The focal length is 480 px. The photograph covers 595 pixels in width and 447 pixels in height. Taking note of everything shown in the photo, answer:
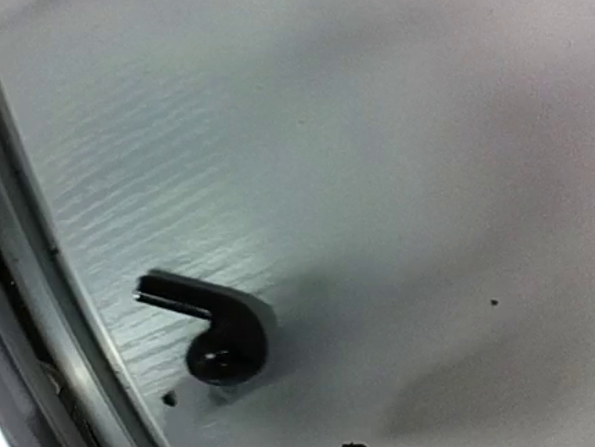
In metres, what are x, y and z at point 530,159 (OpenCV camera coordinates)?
(0.052, -0.014, 0.097)

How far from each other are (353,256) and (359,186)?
15 mm

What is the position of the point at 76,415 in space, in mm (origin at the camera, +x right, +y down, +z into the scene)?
(-61, 55, 117)

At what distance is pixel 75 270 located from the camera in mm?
101

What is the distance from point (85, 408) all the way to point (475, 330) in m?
0.104

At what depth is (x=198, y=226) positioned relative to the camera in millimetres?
99

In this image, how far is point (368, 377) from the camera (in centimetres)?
10.2

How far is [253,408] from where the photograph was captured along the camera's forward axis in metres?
0.102

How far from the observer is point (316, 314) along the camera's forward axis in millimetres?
100

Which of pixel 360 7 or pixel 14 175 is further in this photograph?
pixel 14 175

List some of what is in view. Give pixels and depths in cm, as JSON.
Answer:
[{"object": "loose black stemmed earbud", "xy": [219, 328], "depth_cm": 9.8}, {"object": "white table", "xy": [447, 107], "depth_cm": 9.7}]

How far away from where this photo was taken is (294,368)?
102 mm

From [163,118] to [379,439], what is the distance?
0.088 metres

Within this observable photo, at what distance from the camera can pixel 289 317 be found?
0.330 feet

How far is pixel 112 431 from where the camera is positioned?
11.7 centimetres

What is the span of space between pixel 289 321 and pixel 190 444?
0.130 feet

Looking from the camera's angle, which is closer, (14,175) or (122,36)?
(122,36)
